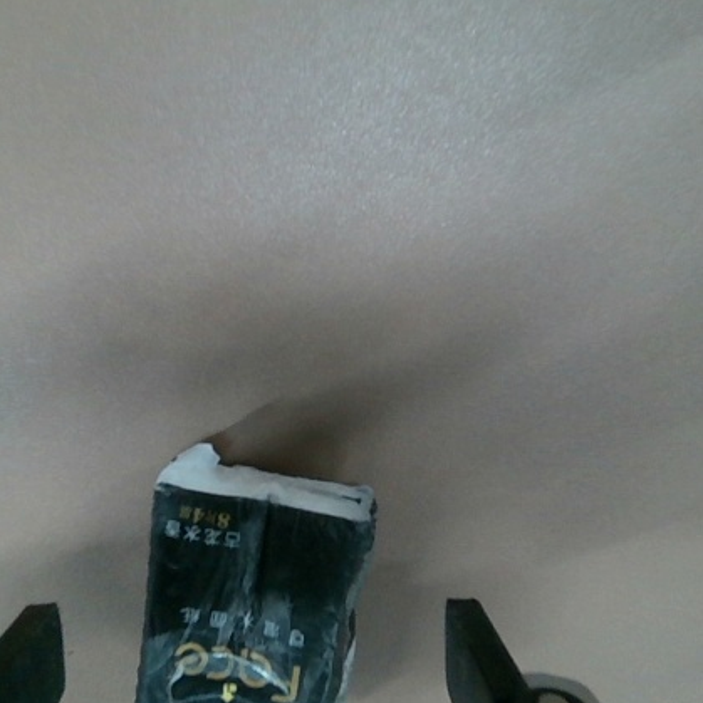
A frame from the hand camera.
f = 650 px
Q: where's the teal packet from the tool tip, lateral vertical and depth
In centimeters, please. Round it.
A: Right: 0 cm, then up: 2 cm, then back: 1 cm.
